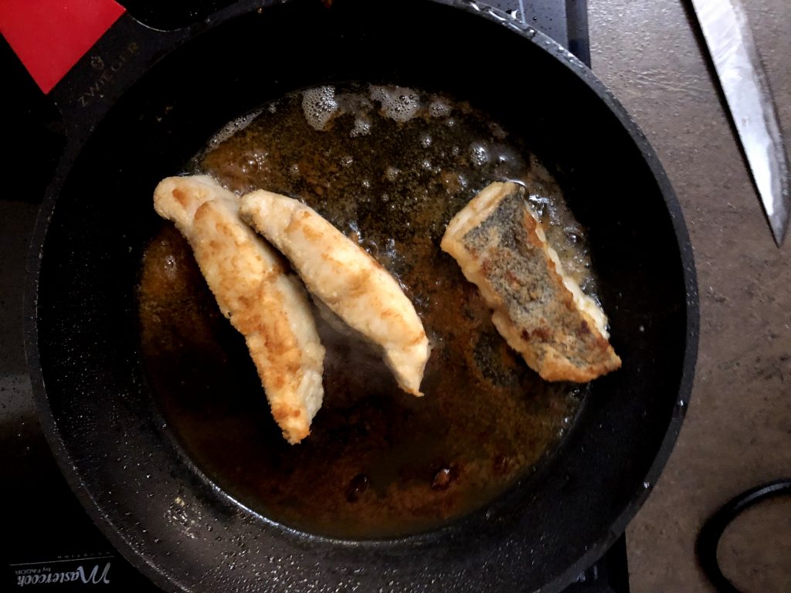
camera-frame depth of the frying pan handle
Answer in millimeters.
340 mm.
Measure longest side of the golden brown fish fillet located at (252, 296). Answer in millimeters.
129 mm.
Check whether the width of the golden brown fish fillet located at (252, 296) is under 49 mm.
Yes.
